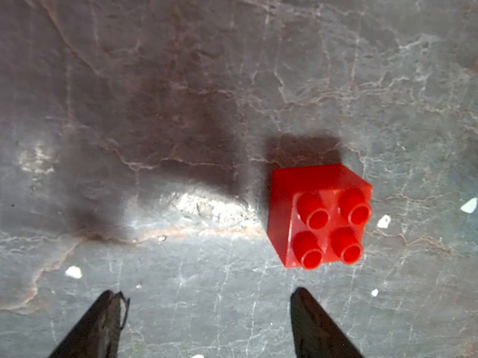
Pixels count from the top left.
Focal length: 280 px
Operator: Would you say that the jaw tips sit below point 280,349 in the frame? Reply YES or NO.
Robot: NO.
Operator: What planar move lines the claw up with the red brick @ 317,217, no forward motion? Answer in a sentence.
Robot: 1.6 inches right and 0.8 inches up should do it.
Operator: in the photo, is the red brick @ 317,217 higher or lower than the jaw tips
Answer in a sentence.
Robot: In the photo, the red brick @ 317,217 appears higher than the jaw tips.
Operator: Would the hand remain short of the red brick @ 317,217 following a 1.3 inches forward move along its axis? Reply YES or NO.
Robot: NO
